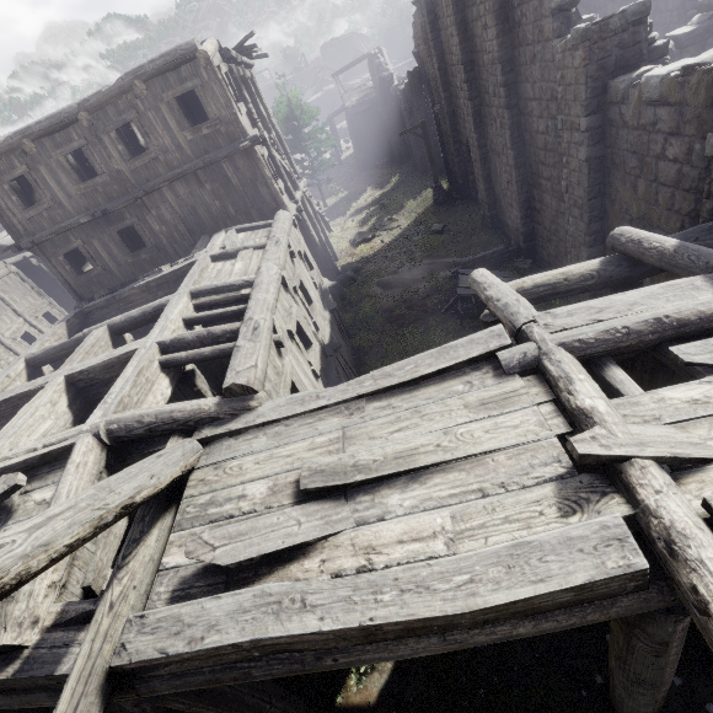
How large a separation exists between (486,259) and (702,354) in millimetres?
13658

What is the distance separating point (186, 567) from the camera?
4007 millimetres

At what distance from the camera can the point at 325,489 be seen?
404cm

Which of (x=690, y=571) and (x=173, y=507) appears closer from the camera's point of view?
(x=690, y=571)

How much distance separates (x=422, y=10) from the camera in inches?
750

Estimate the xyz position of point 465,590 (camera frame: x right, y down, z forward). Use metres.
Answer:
(0.78, 1.69, 2.90)

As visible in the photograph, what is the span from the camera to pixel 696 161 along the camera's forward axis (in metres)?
6.89

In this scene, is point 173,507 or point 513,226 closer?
point 173,507

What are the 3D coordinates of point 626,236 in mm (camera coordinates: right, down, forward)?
(4156, -1856, 6135)

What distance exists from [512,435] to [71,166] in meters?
16.4

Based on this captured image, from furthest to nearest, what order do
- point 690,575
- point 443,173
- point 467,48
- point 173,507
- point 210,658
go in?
point 443,173
point 467,48
point 173,507
point 210,658
point 690,575

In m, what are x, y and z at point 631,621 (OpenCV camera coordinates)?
(2.34, 2.26, 3.48)

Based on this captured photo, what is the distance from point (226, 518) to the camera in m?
4.30

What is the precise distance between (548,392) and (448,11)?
18.1m

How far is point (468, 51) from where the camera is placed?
15.6 meters

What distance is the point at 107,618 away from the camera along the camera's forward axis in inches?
148

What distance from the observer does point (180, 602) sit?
374cm

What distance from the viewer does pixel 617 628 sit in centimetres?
386

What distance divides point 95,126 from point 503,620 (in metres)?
16.6

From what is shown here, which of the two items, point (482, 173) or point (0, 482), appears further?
point (482, 173)

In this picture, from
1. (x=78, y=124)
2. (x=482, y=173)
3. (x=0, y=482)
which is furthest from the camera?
(x=482, y=173)

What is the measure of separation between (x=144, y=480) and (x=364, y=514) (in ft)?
7.82

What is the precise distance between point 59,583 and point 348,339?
11745 millimetres
